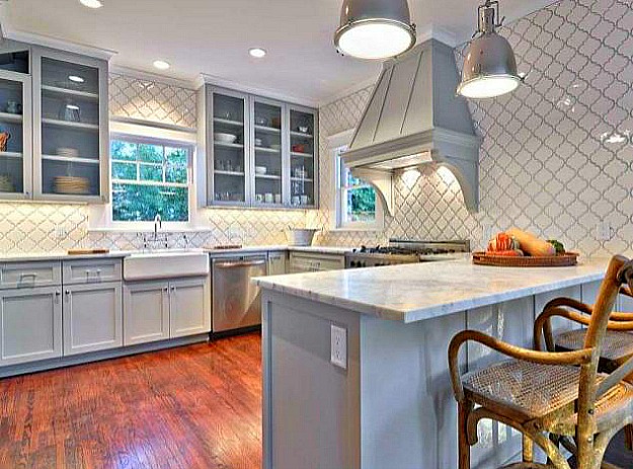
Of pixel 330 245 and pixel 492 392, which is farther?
pixel 330 245

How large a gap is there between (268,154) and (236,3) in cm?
212

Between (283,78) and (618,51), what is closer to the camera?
(618,51)

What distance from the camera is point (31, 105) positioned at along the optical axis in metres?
3.30

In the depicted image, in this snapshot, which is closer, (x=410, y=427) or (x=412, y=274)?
(x=410, y=427)

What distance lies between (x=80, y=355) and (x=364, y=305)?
319 cm

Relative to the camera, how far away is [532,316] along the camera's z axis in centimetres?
177

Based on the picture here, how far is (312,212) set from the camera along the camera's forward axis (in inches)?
204

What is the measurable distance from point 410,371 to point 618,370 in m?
0.60

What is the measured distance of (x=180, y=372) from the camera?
307 cm

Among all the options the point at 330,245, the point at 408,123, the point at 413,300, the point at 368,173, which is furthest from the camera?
the point at 330,245

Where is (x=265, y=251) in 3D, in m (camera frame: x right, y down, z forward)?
(-0.57, 0.20, 4.32)

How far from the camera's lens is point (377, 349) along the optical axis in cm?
119

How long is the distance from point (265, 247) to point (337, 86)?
6.72 feet

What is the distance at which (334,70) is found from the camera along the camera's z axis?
398 cm

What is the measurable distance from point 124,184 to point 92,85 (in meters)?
0.99

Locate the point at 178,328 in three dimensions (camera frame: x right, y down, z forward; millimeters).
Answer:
(-1348, 922, 3727)

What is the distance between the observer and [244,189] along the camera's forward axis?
4.52 meters

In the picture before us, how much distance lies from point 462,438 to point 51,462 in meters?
1.91

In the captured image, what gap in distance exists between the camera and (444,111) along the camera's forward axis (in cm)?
303

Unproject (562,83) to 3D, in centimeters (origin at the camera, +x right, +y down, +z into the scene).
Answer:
(173, -106, 267)

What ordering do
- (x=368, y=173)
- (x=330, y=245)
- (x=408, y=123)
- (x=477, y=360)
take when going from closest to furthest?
(x=477, y=360) < (x=408, y=123) < (x=368, y=173) < (x=330, y=245)

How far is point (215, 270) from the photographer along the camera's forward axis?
155 inches
